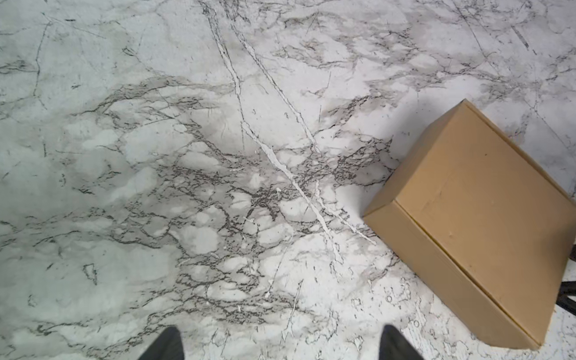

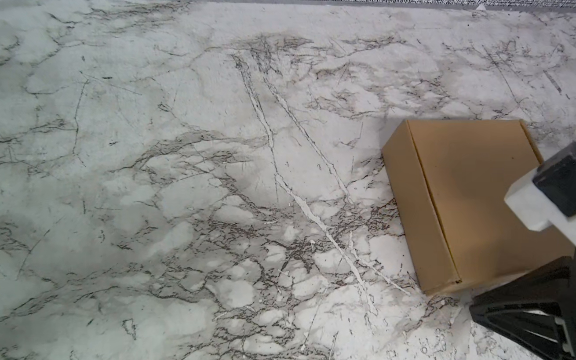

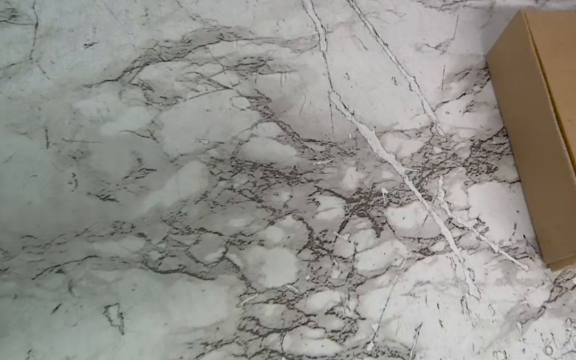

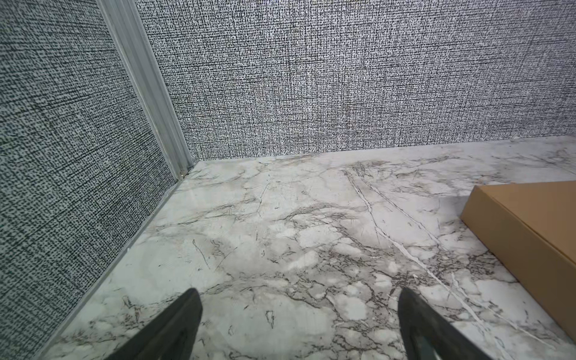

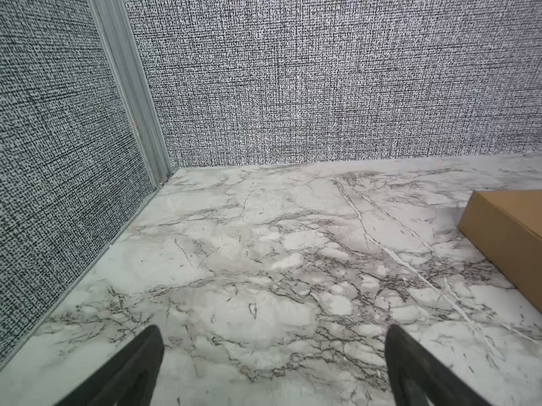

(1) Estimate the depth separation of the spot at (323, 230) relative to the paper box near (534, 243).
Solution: 10.0 cm
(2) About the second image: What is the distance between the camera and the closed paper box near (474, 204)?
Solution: 25.3 cm
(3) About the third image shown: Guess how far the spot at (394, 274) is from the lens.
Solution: 24.8 cm
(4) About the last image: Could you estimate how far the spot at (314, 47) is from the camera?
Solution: 43.0 cm
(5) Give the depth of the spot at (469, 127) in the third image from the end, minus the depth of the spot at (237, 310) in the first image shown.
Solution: 5.2 cm
